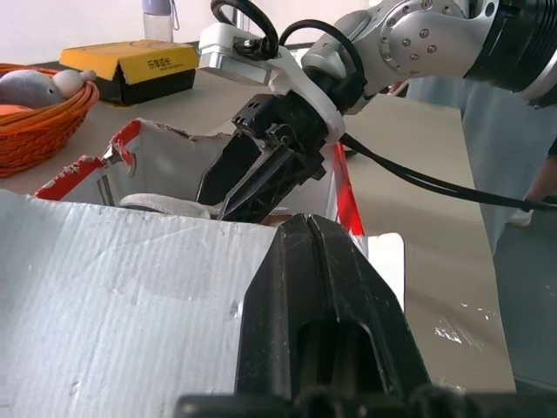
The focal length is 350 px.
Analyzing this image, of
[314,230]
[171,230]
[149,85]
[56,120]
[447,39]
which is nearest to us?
[314,230]

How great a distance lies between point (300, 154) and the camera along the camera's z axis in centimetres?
21.7

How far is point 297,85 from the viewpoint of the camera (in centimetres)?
21.6

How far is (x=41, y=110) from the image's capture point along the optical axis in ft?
1.03

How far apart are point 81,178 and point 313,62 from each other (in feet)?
0.54

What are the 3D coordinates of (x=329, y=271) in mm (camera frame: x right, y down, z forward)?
(10, 12, 67)

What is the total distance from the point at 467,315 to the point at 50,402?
0.868 feet

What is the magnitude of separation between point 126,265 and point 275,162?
12.4 centimetres

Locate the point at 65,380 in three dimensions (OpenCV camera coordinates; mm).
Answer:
(-55, 44, 87)

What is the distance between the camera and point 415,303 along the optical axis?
25.9 centimetres

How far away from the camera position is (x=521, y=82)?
0.23 m

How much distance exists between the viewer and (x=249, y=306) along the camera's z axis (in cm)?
6.6

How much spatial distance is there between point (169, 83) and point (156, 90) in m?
0.03

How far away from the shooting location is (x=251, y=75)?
209 mm

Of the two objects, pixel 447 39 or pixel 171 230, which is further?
pixel 447 39

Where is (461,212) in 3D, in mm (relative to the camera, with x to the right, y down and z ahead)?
(199, 2, 371)

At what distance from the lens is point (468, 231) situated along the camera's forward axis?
344mm

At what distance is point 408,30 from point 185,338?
224 mm

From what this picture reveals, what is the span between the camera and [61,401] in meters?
0.09

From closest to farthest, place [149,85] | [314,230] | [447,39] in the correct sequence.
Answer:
[314,230] < [447,39] < [149,85]

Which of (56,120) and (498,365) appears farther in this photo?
(56,120)

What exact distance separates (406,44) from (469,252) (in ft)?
0.65

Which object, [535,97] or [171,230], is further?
[535,97]
